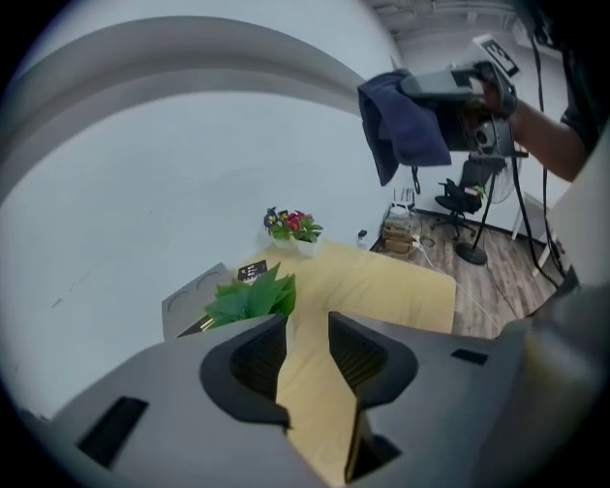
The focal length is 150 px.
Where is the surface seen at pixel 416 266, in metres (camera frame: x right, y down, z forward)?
(0.319, 0.065, 0.353)

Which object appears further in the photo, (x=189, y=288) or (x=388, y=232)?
(x=388, y=232)

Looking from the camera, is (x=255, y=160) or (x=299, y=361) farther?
(x=255, y=160)

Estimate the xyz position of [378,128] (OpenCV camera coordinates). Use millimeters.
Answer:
(80, -128, 125)

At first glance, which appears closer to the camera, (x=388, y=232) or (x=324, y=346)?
(x=324, y=346)

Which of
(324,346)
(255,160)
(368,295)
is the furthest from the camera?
(255,160)

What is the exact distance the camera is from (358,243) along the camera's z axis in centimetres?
119.3

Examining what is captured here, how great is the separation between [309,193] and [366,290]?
0.51 m

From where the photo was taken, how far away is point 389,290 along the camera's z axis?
31.7 cm

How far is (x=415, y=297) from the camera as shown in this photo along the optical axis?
281 mm

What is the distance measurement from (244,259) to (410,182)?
8.237 ft

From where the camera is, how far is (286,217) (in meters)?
0.48

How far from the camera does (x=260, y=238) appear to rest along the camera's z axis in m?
0.55

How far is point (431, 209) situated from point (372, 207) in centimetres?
150.0

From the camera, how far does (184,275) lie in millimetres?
378

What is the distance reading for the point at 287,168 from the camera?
0.55 m

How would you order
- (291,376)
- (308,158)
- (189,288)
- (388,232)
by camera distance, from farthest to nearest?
(388,232)
(308,158)
(189,288)
(291,376)

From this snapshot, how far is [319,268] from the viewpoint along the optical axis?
1.433 feet

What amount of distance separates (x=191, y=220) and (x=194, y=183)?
0.350 feet

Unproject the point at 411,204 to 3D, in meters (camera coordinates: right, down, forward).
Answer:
(1.279, -0.472, 1.480)

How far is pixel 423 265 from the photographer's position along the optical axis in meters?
1.16

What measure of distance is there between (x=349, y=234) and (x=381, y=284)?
728 mm

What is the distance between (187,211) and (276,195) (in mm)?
319
